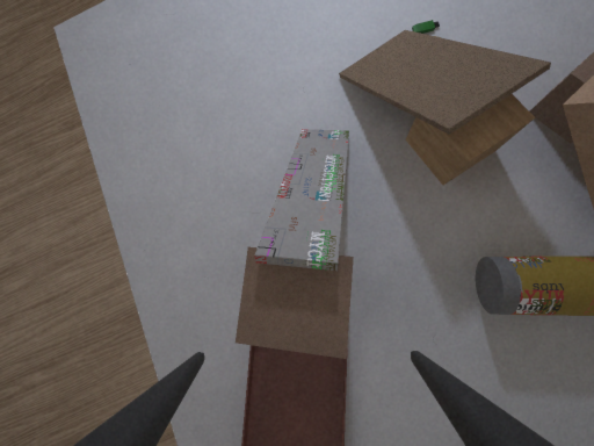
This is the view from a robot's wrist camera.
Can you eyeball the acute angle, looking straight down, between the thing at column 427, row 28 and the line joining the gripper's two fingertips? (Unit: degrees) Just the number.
10
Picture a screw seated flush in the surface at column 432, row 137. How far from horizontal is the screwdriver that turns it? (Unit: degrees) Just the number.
0
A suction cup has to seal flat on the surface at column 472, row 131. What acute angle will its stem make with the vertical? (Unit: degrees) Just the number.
0
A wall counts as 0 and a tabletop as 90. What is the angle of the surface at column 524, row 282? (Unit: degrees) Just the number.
85
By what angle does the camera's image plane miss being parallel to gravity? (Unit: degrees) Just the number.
76
